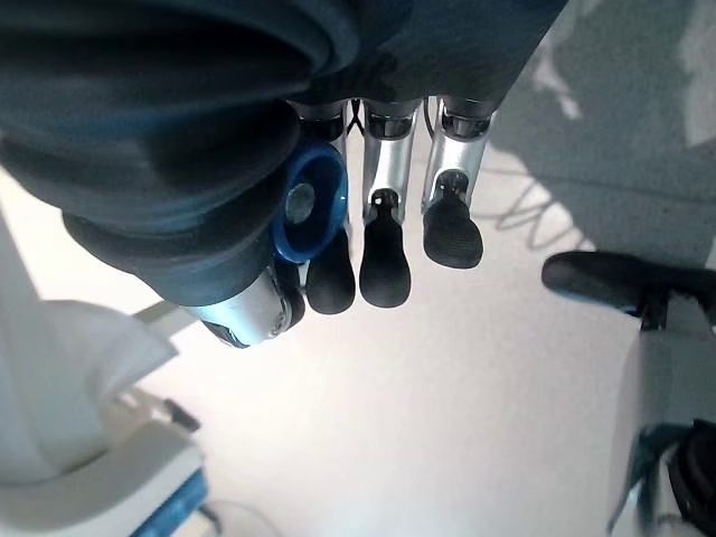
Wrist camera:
Q: Estimate the distance between the camera and the spot at pixel 589,122.
A: 41.4 centimeters.
Q: From this vantage point, how far off is the spot at pixel 566,486?
A: 64.3 centimeters.
Q: If I'm looking through this camera, how far away is the spot at pixel 394,151?
A: 13.1 centimeters.
Q: Are the camera and the spot at pixel 577,298 less than 20 centimeters apart?
A: No.
Q: Determine the additional camera distance of the spot at pixel 526,313 over the spot at pixel 297,300.
A: 43.4 centimeters.
